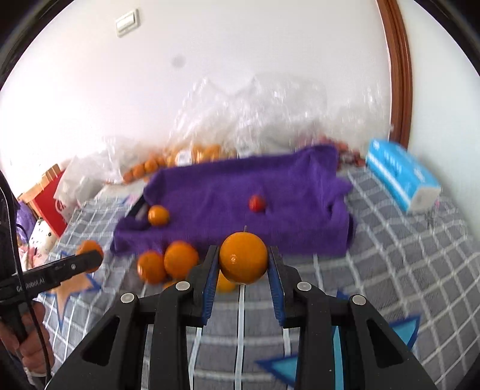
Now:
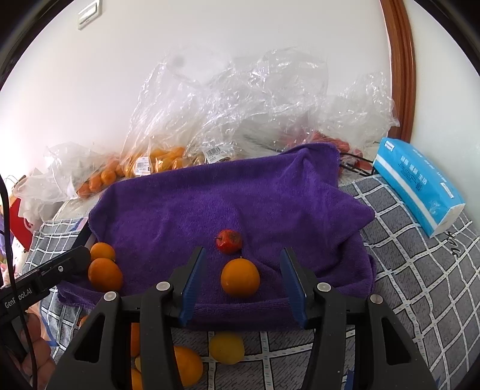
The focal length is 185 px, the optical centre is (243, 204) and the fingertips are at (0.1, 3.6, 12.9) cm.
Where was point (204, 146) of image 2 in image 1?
[237, 144]
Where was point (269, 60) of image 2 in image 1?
[285, 83]
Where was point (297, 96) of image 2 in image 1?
[305, 110]
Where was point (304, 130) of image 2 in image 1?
[313, 133]
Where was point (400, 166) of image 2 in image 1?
[383, 159]
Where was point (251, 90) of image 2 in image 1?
[273, 105]
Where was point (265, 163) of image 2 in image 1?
[283, 157]
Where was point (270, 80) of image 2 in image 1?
[286, 98]
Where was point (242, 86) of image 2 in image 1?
[266, 101]
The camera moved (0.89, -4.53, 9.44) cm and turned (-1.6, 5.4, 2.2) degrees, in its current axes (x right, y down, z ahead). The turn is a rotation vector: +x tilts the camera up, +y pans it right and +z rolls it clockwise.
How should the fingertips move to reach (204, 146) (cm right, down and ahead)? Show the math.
Match in image 1: (237, 144)
Lens distortion: too large to triangulate
Depth by eye: about 28.6 cm
Right of the camera: about -6.4 cm
Down from the camera: about -9.4 cm
Offset = (right, down, depth) - fingertips = (-6.4, -9.4, 28.6) - (0.1, 3.6, 12.9) = (-6.5, -13.0, 15.7) cm
Between the fingers? no
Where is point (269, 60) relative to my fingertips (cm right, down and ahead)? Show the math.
Match in image 1: (285, 83)
Lens distortion: too large to triangulate
Depth by eye: about 15.2 cm
Right of the camera: about 2.8 cm
Down from the camera: about -15.4 cm
Offset = (right, down, depth) - fingertips = (2.8, -15.4, 15.2) - (0.1, 3.6, 12.9) = (2.7, -19.0, 2.3) cm
Between the fingers? no
